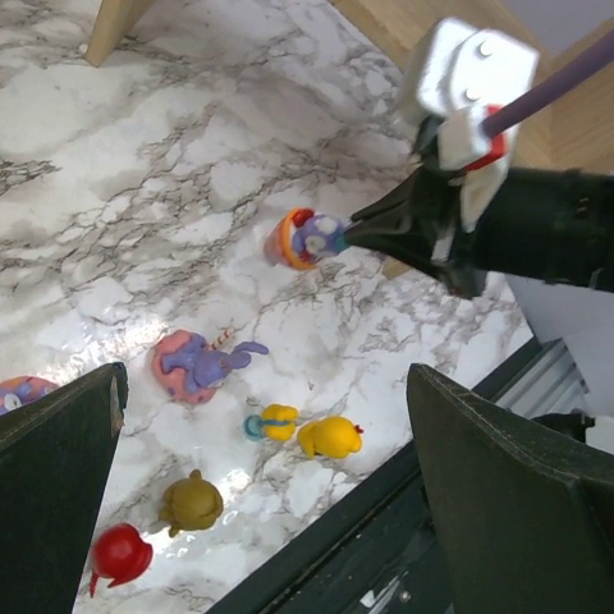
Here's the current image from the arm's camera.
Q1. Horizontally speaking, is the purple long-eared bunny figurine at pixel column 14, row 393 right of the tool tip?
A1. No.

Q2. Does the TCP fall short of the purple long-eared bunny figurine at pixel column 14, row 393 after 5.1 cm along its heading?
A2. Yes.

